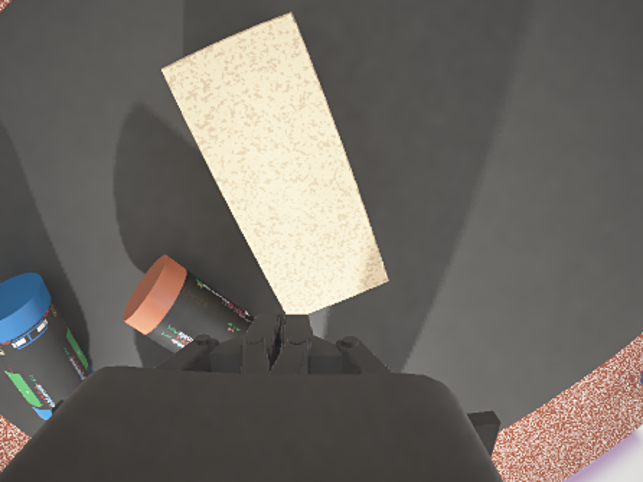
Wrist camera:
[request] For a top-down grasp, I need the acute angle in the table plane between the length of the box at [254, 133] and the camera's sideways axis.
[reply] 70 deg
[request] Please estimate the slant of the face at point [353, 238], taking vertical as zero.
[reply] 90 deg
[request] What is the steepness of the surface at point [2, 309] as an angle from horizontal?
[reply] 90 deg
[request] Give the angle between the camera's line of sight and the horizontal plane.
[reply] 60 deg
